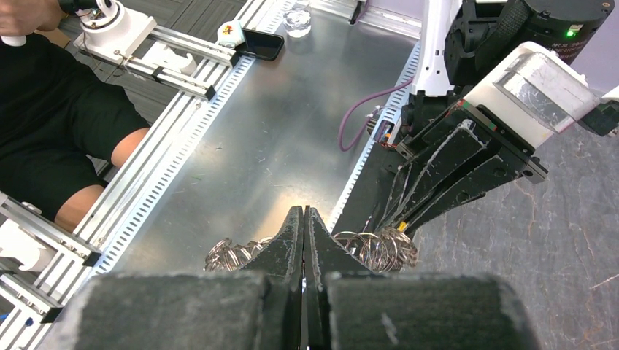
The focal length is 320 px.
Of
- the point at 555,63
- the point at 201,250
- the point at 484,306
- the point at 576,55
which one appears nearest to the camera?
the point at 484,306

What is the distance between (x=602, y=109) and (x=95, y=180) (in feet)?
3.005

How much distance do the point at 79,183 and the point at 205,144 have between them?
33.5 cm

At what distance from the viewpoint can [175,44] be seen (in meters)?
0.801

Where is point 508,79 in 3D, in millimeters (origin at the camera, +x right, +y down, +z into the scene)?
(115, -55, 179)

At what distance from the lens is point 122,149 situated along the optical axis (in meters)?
0.763

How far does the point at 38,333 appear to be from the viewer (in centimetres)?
57.7

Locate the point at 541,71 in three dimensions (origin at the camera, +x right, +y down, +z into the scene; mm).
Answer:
(121, -55, 162)

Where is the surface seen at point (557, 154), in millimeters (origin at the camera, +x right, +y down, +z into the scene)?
(496, -43, 620)

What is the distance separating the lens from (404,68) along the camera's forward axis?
28.64 inches

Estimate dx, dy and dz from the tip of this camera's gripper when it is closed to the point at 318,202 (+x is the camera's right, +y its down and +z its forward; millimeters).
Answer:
(23, 35, 475)

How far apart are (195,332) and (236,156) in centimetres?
66.8

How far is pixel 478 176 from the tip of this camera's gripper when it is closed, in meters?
0.143

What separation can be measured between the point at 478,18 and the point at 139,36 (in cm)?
78.6

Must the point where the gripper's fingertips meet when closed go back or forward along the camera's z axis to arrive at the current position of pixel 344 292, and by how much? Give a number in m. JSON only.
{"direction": "back", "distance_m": 0.117}

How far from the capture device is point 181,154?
27.29 inches

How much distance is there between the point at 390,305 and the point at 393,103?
2.316 feet

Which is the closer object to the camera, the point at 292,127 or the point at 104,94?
the point at 292,127

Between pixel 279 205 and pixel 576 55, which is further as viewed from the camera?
pixel 279 205

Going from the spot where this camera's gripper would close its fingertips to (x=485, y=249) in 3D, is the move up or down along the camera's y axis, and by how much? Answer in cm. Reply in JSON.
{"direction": "down", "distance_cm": 11.6}

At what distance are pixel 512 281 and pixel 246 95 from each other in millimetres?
653

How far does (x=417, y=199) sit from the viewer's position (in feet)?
0.806

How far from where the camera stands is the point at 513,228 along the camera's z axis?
574 millimetres

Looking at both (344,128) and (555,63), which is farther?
(344,128)

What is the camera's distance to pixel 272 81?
0.746 meters

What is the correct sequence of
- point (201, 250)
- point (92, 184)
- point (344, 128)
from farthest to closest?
point (92, 184) > point (344, 128) > point (201, 250)

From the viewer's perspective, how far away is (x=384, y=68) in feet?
2.404
